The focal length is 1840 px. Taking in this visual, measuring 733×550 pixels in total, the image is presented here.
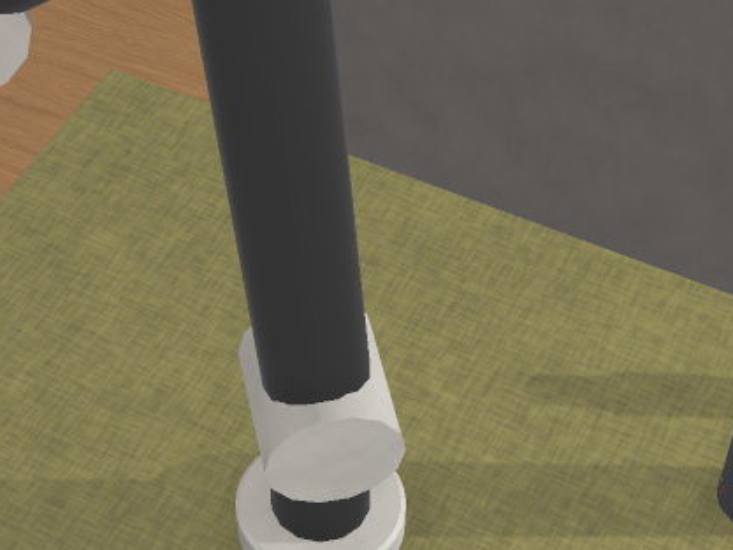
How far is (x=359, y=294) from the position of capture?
49.37 inches

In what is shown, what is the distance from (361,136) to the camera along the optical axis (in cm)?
221.9

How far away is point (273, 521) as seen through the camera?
4.772 ft

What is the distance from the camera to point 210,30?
1.043 metres

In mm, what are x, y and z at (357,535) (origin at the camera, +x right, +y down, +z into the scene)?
(-7, 205, 1448)

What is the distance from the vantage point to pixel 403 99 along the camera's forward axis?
2140mm

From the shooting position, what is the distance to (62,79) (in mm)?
2753

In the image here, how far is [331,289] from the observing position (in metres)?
1.215

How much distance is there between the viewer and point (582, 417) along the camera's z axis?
1.570 meters

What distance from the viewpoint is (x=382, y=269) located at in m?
1.673

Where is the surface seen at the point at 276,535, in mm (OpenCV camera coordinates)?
(-70, 205, 1446)
